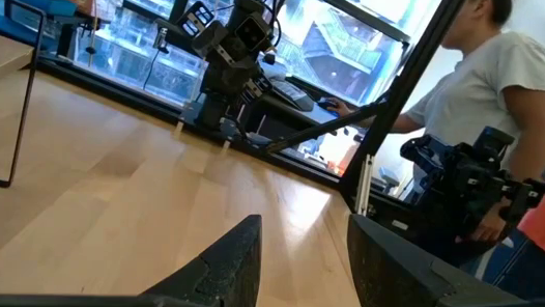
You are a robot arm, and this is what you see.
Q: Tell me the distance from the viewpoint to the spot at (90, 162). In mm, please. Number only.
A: 462
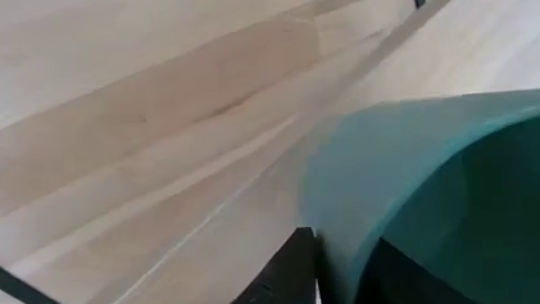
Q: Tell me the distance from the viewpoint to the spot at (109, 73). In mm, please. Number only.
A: 257
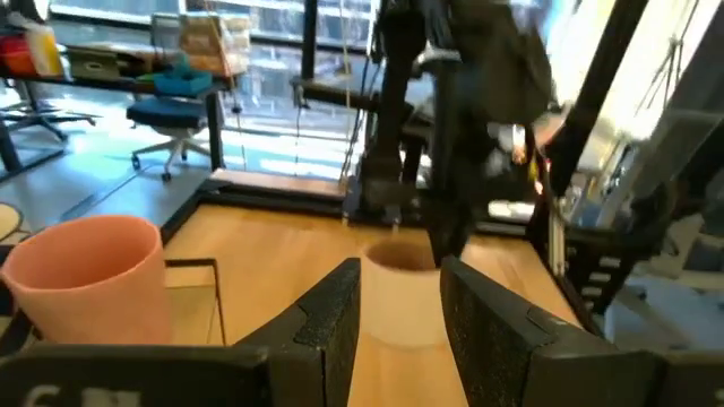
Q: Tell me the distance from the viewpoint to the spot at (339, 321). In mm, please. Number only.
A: 69
